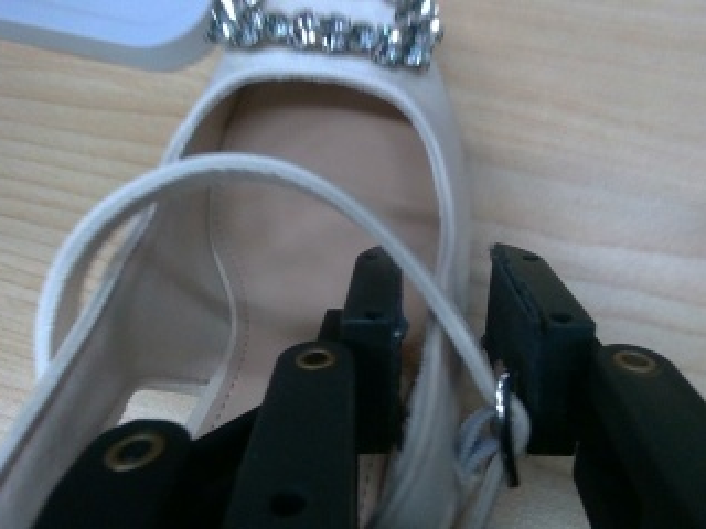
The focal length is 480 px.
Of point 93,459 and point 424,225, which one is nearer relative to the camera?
point 93,459

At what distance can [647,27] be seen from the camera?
0.511ft

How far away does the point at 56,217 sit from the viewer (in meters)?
0.164

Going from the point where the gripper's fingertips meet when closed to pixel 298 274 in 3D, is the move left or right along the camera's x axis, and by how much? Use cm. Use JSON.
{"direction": "left", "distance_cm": 3.4}

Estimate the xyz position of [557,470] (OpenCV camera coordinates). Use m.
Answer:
(0.050, 0.050, 0.112)

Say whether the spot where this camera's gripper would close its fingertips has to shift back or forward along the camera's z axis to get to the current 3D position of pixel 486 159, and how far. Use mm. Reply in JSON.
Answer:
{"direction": "forward", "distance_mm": 39}

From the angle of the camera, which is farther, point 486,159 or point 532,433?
point 486,159

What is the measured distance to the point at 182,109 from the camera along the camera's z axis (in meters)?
0.169

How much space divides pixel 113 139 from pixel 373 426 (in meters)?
0.141

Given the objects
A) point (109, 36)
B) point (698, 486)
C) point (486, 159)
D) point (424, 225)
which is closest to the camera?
point (698, 486)

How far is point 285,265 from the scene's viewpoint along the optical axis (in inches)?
5.37

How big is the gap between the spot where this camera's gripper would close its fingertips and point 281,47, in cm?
6.8

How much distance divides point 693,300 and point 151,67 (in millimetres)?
191

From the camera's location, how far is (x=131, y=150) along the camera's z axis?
167mm

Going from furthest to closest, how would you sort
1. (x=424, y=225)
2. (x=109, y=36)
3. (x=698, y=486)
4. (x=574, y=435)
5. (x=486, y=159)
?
1. (x=109, y=36)
2. (x=486, y=159)
3. (x=424, y=225)
4. (x=574, y=435)
5. (x=698, y=486)

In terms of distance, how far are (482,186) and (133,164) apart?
0.114 meters

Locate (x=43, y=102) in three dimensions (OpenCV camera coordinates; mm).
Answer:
(-107, -57, 177)

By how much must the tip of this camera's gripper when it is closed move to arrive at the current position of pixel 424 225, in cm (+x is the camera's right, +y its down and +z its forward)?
(0.0, -1.7, 1.7)

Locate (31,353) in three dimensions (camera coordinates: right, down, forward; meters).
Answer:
(-0.095, 0.027, 0.152)

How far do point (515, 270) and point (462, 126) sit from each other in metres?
0.079

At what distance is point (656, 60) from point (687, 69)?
10 millimetres

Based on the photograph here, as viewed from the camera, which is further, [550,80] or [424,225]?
[550,80]

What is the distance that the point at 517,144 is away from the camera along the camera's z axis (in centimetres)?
15.0

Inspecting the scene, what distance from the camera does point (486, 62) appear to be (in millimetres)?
160

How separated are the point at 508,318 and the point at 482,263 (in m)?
0.050

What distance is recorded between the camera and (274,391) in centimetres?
6.5

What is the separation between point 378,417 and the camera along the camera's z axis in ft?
0.254
